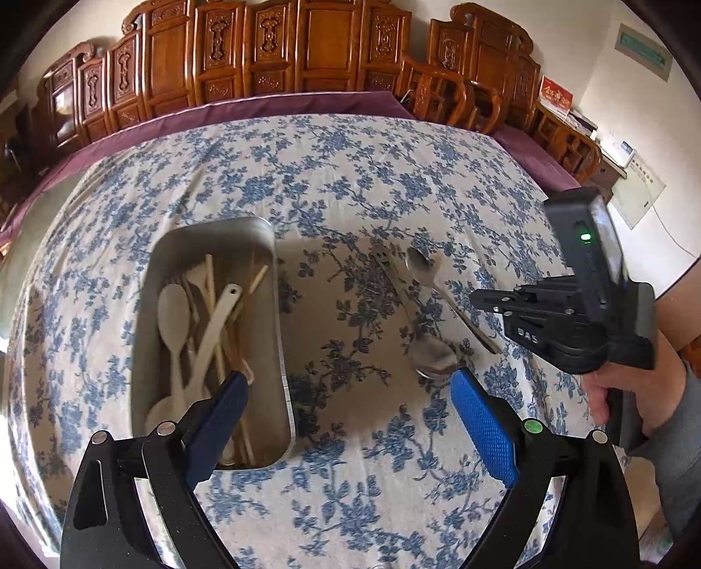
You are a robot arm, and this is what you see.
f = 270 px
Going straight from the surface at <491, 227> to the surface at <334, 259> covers 241 mm.
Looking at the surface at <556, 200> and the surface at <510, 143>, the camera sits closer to the surface at <556, 200>.
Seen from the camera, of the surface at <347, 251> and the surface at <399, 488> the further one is the surface at <347, 251>.
